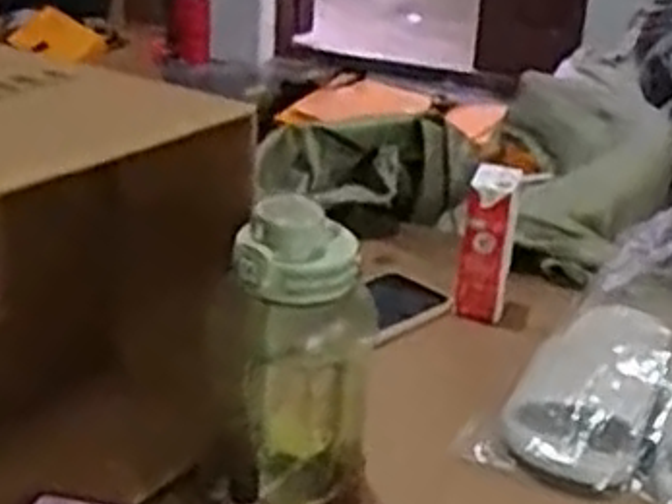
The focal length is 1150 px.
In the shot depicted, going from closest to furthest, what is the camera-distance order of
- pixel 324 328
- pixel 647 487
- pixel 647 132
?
pixel 324 328 < pixel 647 487 < pixel 647 132

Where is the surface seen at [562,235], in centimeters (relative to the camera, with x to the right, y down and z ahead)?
(23.2, -1.7, 116.9)

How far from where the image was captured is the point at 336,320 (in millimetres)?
724

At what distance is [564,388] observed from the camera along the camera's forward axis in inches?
36.37

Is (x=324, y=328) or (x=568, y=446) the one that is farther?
(x=568, y=446)

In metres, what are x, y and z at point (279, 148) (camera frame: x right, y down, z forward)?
(-0.062, -0.116, 1.298)

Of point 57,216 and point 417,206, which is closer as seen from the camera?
point 57,216

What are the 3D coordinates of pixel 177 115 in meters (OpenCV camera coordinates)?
(-0.100, -0.086, 0.736)

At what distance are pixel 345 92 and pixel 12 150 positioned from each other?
2.00 metres

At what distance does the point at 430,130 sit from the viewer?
4.221 ft

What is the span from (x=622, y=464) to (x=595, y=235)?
1.320 feet

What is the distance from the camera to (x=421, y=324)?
41.09 inches

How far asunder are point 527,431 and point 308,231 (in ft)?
0.94

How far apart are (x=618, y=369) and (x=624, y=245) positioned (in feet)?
0.83

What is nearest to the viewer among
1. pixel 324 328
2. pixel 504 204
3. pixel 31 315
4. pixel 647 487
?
pixel 324 328

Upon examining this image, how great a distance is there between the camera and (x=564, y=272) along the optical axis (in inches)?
45.17

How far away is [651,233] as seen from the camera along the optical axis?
1.09m

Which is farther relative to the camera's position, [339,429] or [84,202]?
[84,202]

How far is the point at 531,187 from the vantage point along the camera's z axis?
1.18 metres

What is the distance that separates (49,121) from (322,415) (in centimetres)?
26.1

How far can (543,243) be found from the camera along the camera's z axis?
3.798ft

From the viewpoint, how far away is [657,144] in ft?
4.17

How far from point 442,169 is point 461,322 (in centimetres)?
29.7
